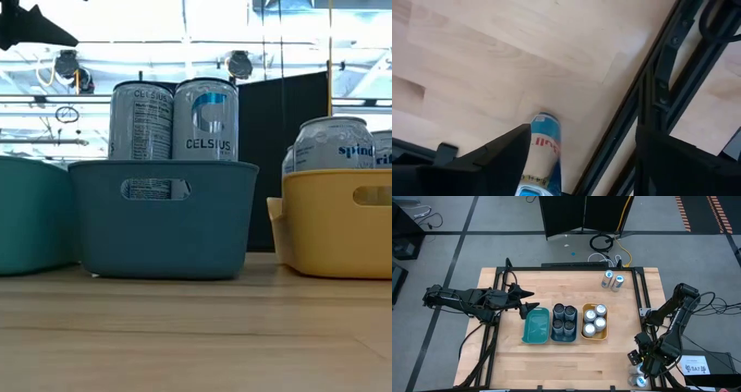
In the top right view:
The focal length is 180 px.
Find the depth of the slim blue-and-silver can near (542, 147). [mm] Leave out the unit. Answer: 166
How far are the tips of the gripper jaws from the dark frame rail near (648, 93), in mm? Leave out the unit. Answer: 114
lateral/vertical alignment correction for the slim blue-and-silver can near (542, 147)
[mm] Leave out the unit. Count right and up as positive. Answer: (-34, -44)
